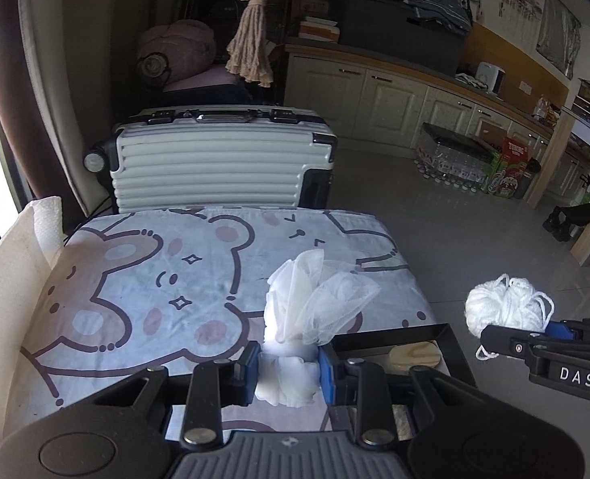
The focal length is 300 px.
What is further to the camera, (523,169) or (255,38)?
(523,169)

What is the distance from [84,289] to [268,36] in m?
1.230

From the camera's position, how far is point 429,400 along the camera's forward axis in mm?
68

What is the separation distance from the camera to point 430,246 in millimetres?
968

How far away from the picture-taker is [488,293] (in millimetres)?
182

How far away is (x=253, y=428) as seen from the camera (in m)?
0.313

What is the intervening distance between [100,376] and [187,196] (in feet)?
1.355

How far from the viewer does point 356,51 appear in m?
1.212

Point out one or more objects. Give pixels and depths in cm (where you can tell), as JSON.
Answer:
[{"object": "white mesh bath puff", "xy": [314, 303]}, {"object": "black tray", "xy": [447, 339], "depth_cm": 39.5}, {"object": "bear-print table", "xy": [161, 291], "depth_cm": 46.0}, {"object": "white ribbed suitcase", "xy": [217, 166], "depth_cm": 59.7}]

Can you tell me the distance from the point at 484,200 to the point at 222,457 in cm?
173.3

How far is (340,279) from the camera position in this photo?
0.131 m

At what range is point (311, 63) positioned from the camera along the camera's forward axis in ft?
3.966

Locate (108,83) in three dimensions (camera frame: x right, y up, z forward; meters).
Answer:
(-0.505, 0.454, 0.635)

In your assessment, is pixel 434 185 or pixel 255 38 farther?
pixel 434 185

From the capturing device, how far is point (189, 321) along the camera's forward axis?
42.2cm

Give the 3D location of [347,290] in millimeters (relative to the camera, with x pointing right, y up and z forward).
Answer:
(23, -22, 128)

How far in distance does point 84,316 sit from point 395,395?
1.631 ft

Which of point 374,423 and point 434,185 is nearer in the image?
point 374,423
